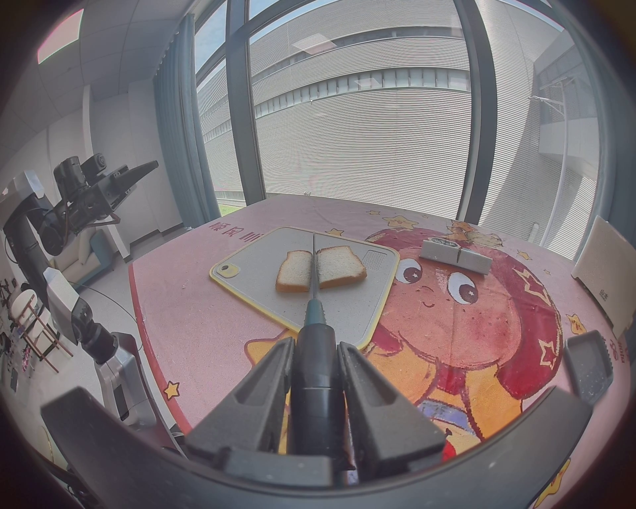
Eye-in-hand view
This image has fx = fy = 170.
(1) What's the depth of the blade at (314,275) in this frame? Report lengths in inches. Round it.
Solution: 9
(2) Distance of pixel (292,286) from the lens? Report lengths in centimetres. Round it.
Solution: 20
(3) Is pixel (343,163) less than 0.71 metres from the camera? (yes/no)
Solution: No
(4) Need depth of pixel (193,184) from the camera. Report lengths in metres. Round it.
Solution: 1.55
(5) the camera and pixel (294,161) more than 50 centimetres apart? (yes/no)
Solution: Yes
